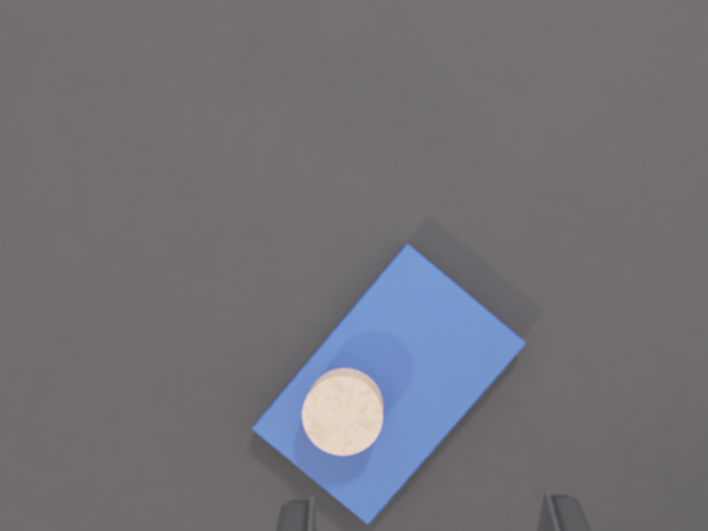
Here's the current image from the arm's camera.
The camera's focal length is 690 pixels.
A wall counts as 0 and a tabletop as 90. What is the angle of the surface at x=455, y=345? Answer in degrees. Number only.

90

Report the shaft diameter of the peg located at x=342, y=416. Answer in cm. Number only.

2.9

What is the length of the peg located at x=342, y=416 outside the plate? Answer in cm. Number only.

1.3

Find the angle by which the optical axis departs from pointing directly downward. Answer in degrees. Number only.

5

